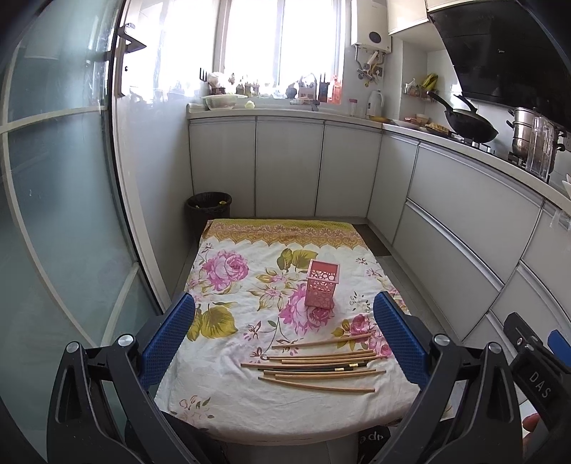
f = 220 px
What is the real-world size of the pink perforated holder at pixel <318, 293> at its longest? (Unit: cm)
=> 12.0 centimeters
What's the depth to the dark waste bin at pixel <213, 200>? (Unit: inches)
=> 49.9 inches
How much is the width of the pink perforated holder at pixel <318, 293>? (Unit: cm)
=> 6.8 centimeters
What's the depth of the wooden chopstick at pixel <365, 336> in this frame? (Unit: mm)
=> 466 millimeters
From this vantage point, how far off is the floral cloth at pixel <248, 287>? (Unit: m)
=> 0.600 meters
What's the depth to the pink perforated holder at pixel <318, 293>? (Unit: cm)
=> 52.8 centimeters
